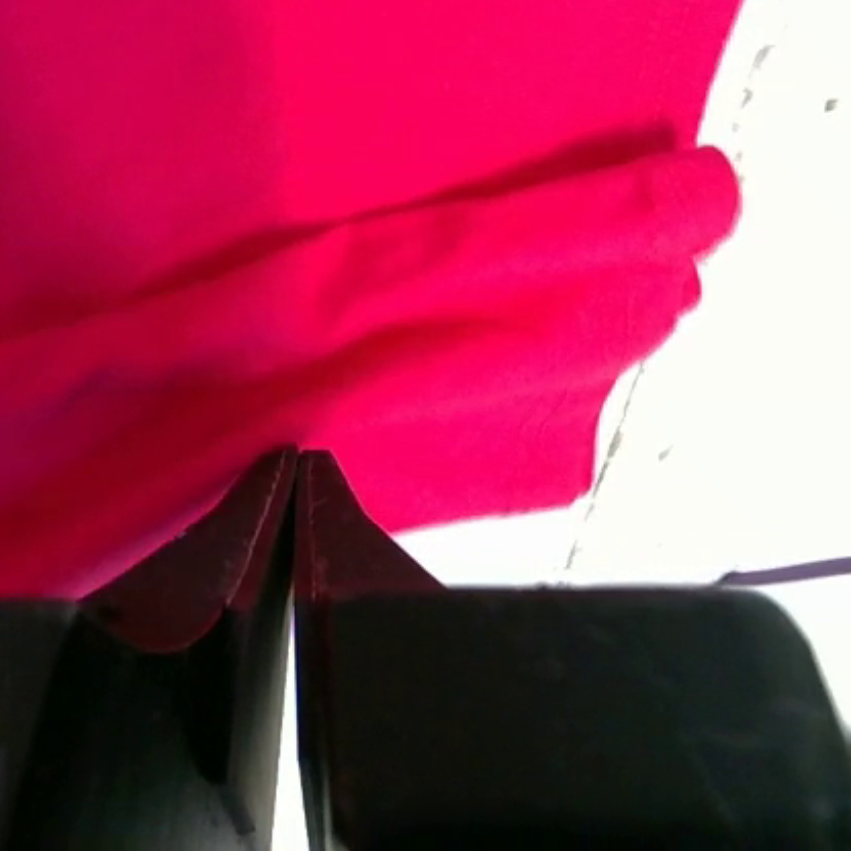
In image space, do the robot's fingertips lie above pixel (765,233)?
No
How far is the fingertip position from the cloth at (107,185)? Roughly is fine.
Approx. 6 cm
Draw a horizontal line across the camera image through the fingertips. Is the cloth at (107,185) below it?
No
